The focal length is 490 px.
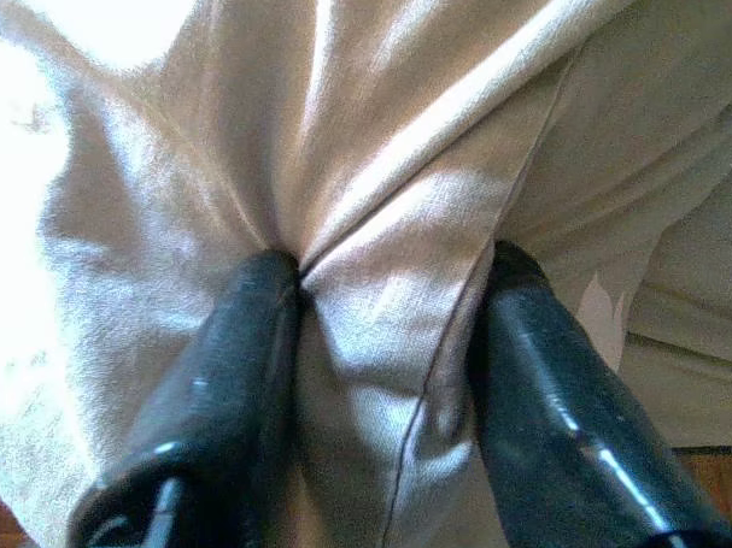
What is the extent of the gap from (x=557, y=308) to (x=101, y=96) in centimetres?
8.7

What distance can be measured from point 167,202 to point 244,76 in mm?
28

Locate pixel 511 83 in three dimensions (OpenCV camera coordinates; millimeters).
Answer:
(21, -27, 67)

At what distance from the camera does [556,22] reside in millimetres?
63

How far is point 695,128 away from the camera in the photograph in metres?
0.09

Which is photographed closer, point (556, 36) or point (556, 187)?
point (556, 36)

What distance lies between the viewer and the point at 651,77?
7.9cm

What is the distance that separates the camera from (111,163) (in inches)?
3.55

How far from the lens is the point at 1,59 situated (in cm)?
9.3

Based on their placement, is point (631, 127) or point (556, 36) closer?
point (556, 36)

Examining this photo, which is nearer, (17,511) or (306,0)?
(306,0)

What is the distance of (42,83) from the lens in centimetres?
9.1

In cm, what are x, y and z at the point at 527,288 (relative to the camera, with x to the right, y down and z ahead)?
(2.4, 0.2, 7.2)

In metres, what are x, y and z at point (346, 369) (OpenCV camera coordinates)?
(-0.003, 0.015, 0.078)

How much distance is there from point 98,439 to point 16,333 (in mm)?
32

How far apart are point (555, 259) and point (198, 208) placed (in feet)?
0.23

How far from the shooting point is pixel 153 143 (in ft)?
0.29

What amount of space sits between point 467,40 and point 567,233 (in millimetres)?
45

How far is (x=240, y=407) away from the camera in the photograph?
0.186 feet

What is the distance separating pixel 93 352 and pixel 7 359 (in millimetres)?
29

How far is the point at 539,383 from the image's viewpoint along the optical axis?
0.196 feet
